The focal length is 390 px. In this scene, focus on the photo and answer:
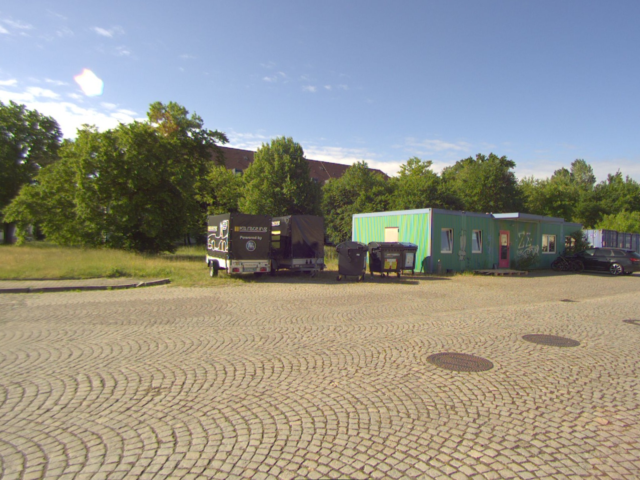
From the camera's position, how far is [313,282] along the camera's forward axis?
13003 mm

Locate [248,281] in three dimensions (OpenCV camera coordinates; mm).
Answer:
(-2392, 1336, 13302)

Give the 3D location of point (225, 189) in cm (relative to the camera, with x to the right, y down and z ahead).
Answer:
(-1193, -621, 5046)

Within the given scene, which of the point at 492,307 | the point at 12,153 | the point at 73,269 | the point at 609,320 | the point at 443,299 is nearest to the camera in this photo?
the point at 609,320

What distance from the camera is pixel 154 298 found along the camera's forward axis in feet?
31.0

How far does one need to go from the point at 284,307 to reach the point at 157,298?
3255 millimetres

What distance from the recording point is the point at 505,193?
183 ft

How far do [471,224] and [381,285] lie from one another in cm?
992

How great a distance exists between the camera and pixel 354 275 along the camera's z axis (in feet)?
47.2

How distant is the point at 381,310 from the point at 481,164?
5117 centimetres

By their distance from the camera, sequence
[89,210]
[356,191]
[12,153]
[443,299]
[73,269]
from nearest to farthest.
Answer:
[443,299] → [73,269] → [89,210] → [12,153] → [356,191]

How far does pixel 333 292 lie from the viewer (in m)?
10.8

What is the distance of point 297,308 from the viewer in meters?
8.55

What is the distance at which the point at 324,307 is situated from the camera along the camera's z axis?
867 centimetres

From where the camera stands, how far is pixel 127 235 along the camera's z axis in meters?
32.3

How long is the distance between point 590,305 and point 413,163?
70.6m

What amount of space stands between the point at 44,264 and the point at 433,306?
14028 millimetres

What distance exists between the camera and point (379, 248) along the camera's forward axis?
15960 mm

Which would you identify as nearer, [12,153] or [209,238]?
[209,238]

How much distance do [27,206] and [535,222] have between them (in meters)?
34.0

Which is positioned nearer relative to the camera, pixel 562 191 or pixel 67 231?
pixel 67 231

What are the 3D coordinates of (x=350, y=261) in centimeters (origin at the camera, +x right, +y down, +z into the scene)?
(111, 76, 1439)

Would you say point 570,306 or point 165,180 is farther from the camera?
point 165,180
